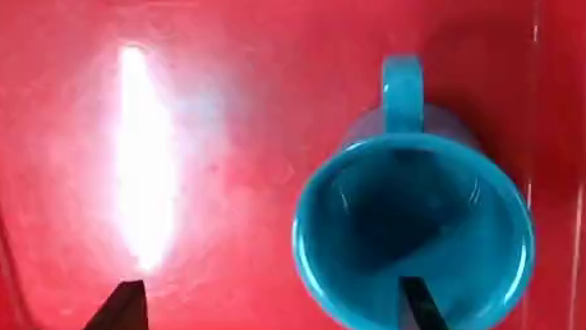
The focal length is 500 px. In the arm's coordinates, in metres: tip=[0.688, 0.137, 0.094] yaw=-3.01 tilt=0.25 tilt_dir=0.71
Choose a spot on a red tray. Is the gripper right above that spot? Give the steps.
Red tray: at (138, 47)
Where the gripper would land: (287, 263)
Gap right in the image ≈ -0.088 m
Gap up in the image ≈ 0.064 m
Image right, in the arm's axes = (cos(yaw), sin(yaw)) = (cos(-3.01), sin(-3.01)) = (-0.991, -0.131)
Image up, in the arm's axes = (-sin(yaw), cos(yaw)) = (0.131, -0.991)
Move = gap right × image right + gap up × image up = -0.088 × (-0.991, -0.131) + 0.064 × (0.131, -0.991) = (0.096, -0.052) m
Target = tip + move = (0.688, 0.137) + (0.096, -0.052) = (0.784, 0.085) m
Distance to move = √(0.096² + (-0.052)²) = 0.109 m
Lined up (within 0.02 m)? 0.109 ≥ 0.02, so no
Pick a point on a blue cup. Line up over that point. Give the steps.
Blue cup: at (407, 202)
Where the gripper would land: (287, 263)
Gap right in the image ≈ 0.039 m
Gap up in the image ≈ -0.002 m
Image right, in the arm's axes = (cos(yaw), sin(yaw)) = (cos(-3.01), sin(-3.01)) = (-0.991, -0.131)
Image up, in the arm's axes = (-sin(yaw), cos(yaw)) = (0.131, -0.991)
Move = gap right × image right + gap up × image up = 0.039 × (-0.991, -0.131) + (-0.002) × (0.131, -0.991) = (-0.039, -0.003) m
Target = tip + move = (0.688, 0.137) + (-0.039, -0.003) = (0.649, 0.134) m
Distance to move = √((-0.039)² + (-0.003)²) = 0.039 m
Already lined up (within 0.02 m)? 0.039 ≥ 0.02, so no
